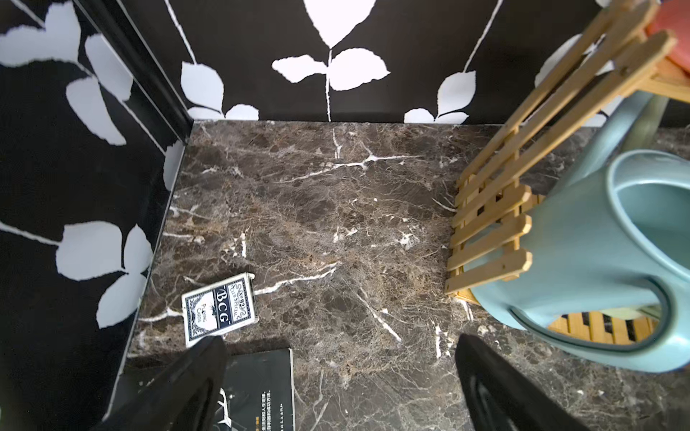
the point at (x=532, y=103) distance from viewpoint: 11.4 inches
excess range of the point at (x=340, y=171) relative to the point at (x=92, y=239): 5.6 inches
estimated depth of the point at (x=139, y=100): 15.4 inches
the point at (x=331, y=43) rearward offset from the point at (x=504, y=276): 5.1 inches
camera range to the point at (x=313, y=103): 18.7 inches
